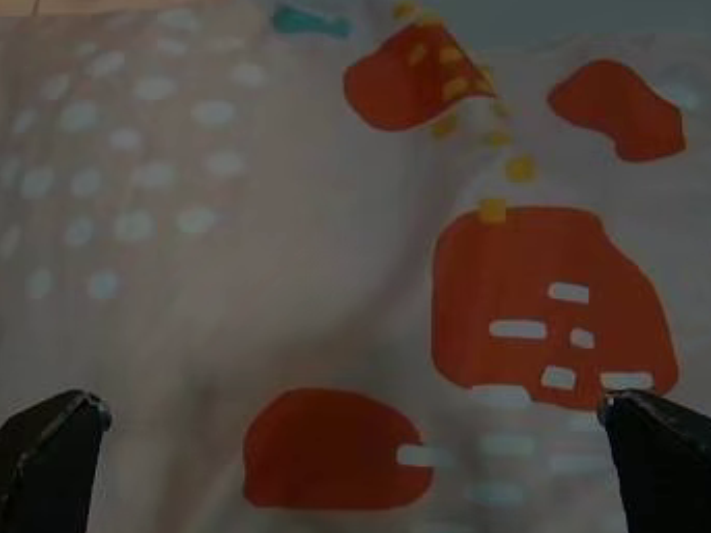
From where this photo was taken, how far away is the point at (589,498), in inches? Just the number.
10.4
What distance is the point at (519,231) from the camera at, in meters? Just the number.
0.289
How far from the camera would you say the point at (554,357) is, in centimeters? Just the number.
27.8
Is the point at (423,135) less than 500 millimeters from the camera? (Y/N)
Y.
